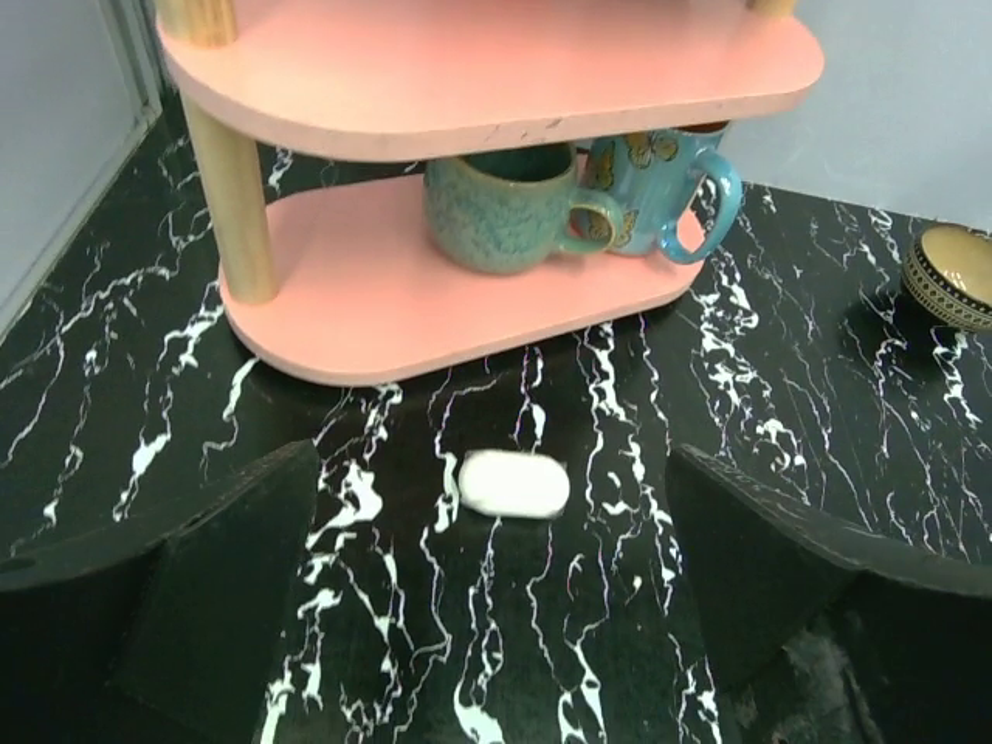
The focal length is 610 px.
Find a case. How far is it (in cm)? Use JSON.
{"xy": [516, 485], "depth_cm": 36.3}
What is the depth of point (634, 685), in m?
0.325
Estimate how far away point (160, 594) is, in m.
0.080
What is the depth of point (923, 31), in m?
0.514
